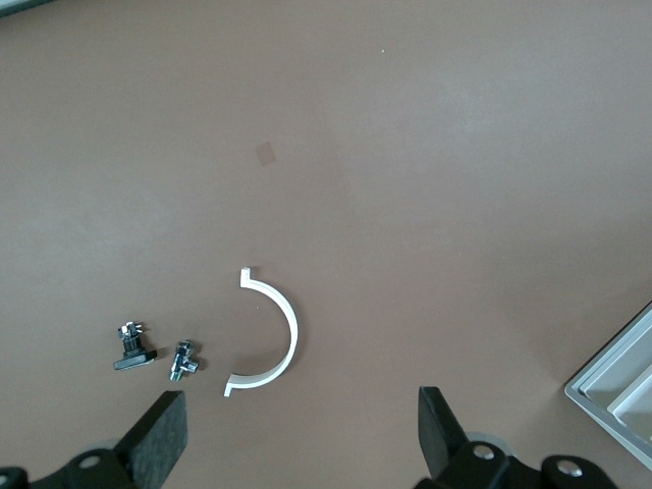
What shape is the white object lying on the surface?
It is curved like a C or half-circle, with short straight ends.

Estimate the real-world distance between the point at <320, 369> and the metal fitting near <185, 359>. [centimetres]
20.1 cm

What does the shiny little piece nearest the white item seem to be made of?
It seems to be made of metal.

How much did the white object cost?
I can't tell from the photo.

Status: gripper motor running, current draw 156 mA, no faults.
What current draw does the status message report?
The reported current draw is 156 mA.

